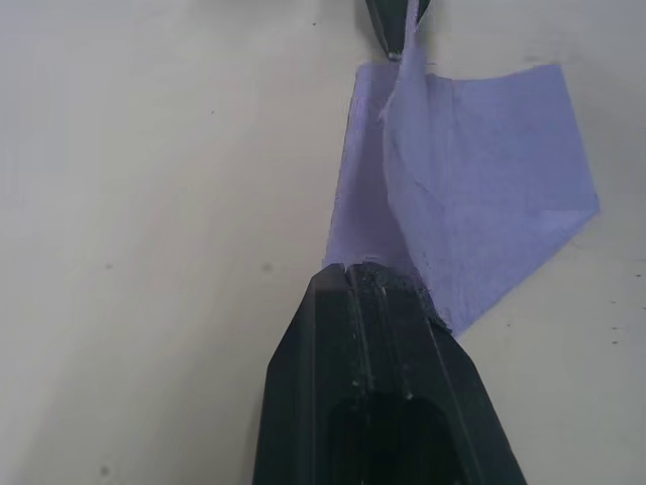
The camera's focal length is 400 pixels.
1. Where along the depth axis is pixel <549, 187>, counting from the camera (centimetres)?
about 11.0 cm
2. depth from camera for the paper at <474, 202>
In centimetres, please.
about 10.7 cm
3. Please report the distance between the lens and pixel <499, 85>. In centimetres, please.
about 13.4 cm
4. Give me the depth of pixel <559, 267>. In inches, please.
about 4.0 in
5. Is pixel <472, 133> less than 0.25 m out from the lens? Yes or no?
yes
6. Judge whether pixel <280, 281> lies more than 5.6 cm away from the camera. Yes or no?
yes
